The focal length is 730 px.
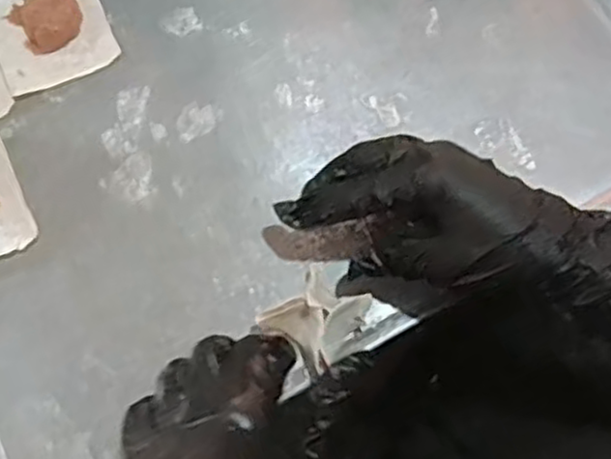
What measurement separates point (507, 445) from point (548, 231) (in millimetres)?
157

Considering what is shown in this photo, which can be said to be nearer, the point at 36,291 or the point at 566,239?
the point at 566,239

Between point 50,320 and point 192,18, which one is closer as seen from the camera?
point 50,320

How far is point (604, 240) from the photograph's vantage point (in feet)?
1.127

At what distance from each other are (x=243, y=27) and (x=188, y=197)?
4.72 inches

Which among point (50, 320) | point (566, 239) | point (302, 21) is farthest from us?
point (302, 21)

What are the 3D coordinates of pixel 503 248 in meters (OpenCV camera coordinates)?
(0.093, 0.008, 0.344)

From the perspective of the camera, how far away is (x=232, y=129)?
0.454 m

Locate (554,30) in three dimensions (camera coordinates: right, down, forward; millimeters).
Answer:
(161, -128, 452)

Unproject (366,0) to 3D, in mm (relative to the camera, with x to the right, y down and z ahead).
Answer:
(41, -154, 472)

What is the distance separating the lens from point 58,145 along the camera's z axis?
45.6cm

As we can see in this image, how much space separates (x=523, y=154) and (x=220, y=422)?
23.7cm

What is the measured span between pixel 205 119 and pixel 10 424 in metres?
0.198

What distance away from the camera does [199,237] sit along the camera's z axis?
0.438m

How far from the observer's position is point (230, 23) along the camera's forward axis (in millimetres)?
473

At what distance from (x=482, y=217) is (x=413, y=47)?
163 millimetres

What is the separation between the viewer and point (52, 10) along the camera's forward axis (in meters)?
0.456

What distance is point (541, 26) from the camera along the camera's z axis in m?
0.454

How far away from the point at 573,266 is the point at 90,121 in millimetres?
298

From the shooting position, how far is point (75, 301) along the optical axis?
430 mm

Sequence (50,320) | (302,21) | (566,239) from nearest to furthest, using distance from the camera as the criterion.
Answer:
(566,239) < (50,320) < (302,21)

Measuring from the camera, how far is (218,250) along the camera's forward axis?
0.435 meters
